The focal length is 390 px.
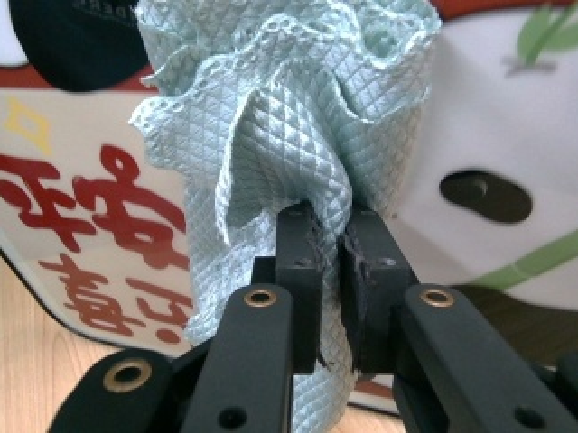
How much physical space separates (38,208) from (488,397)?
173mm

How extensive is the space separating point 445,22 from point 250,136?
0.144ft

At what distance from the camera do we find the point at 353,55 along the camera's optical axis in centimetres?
7.4

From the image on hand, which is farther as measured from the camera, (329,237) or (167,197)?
(167,197)

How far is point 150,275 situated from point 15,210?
0.066m

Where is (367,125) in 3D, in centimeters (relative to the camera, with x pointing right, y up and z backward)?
(1.6, 1.8, -7.8)

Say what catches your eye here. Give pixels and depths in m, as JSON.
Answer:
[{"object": "cloth", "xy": [291, 136], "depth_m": 0.084}]

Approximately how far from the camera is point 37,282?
0.206 meters

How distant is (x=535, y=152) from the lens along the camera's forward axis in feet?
0.262

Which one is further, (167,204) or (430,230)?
(167,204)

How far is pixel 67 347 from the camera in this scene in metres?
0.237

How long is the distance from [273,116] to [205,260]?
4.8 cm

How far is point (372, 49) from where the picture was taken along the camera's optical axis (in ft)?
0.242

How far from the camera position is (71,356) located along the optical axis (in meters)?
0.232

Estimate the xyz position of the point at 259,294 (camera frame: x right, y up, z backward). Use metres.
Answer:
(-0.005, -0.014, -0.070)

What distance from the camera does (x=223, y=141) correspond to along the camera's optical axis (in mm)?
89

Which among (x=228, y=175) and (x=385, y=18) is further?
(x=228, y=175)

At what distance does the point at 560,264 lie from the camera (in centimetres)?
9.5
